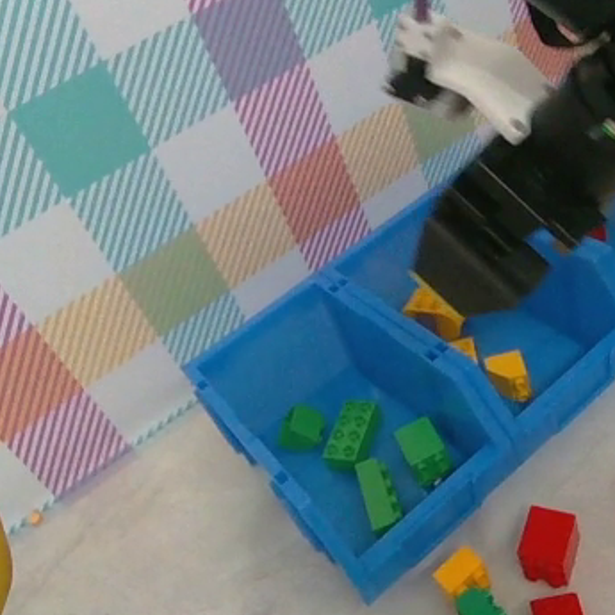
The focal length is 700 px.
What side-to-side motion aligns the claw with the yellow brick at pixel (464, 573)?
A: right by 0.08 m B: left by 0.08 m
A: right by 0.08 m

How far should I advance the hand so its fingertips are level with the yellow brick at pixel (464, 573)?
A: 1.26 m B: 2.72 m C: 0.27 m D: 0.59 m
C: 0.27 m

End effector frame, image vertical: up or down toward the yellow brick at pixel (464, 573)?
A: up B: down
B: down

